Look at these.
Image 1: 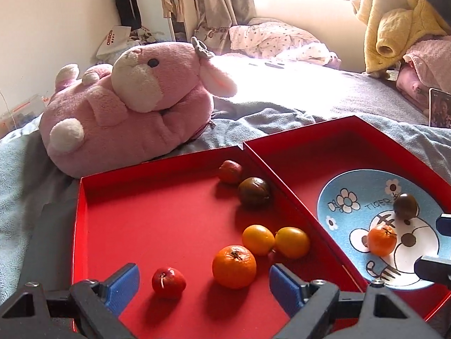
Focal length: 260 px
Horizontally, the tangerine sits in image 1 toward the right.
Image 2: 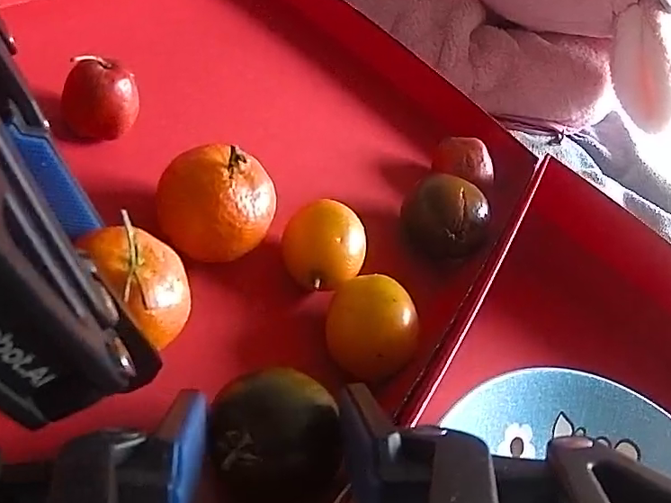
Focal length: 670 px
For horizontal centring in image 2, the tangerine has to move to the right.
